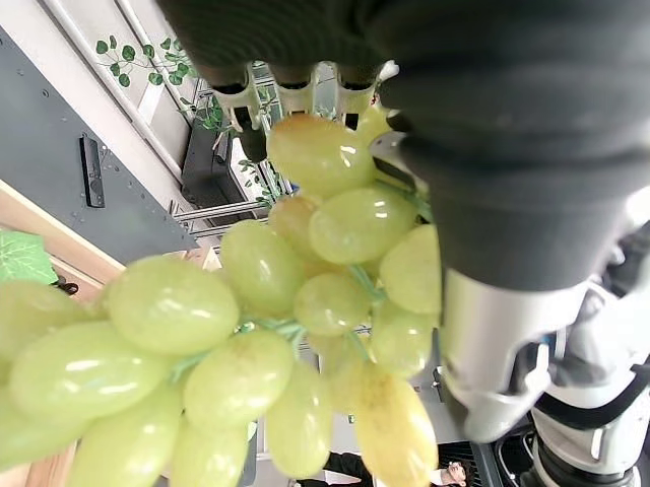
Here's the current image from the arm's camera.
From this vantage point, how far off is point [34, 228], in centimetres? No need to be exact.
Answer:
41 centimetres.
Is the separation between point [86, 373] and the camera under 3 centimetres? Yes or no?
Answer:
No.
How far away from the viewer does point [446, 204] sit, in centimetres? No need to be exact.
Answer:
6 centimetres.
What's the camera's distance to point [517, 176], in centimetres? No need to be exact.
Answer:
5 centimetres.
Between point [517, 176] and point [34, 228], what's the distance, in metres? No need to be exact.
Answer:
0.54 metres.
